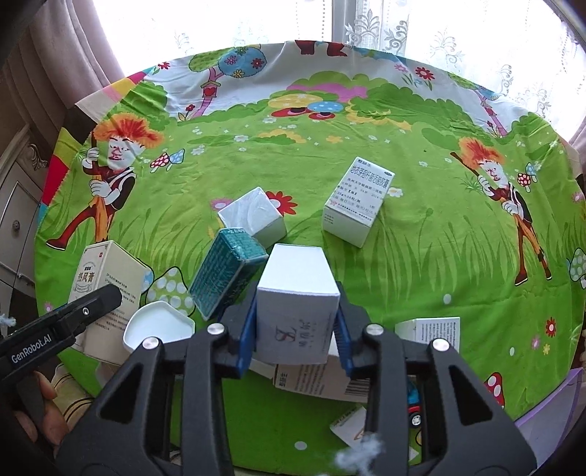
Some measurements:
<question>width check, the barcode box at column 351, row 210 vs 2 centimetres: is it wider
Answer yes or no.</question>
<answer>yes</answer>
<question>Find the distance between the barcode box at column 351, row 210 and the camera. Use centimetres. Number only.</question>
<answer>17.0</answer>
